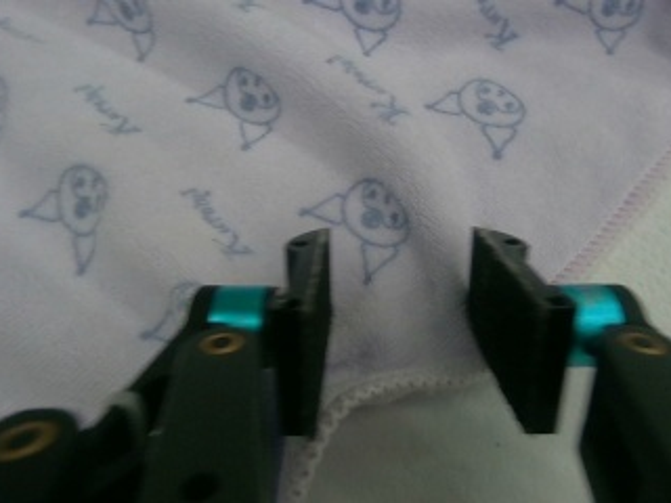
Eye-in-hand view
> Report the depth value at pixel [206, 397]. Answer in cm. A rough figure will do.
~6 centimeters
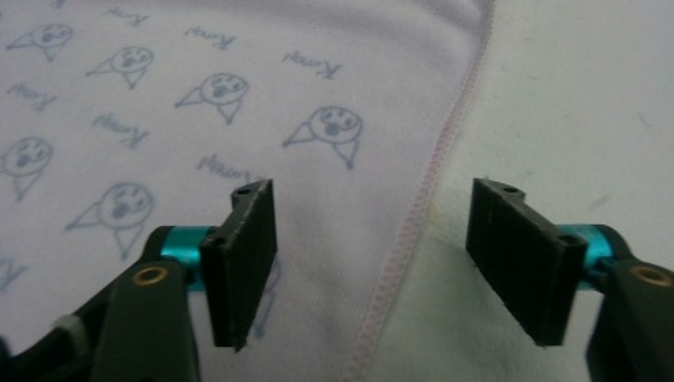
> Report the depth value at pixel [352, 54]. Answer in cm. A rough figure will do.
~15 centimeters
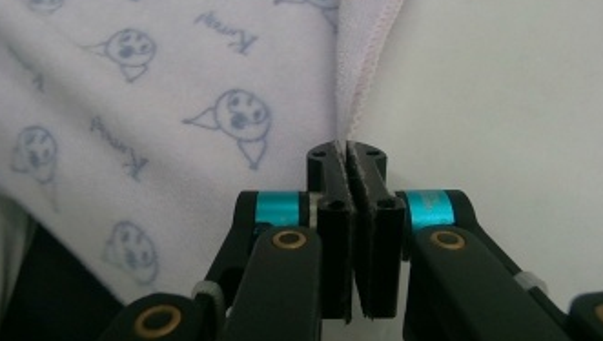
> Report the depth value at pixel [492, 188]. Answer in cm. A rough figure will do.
~11 centimeters
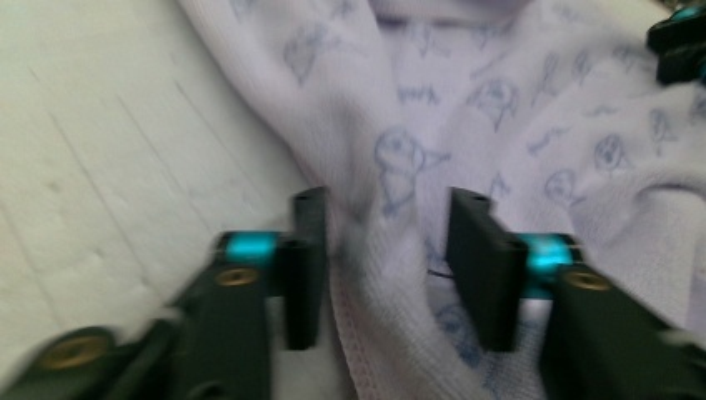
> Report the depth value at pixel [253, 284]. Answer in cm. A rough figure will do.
~7 centimeters
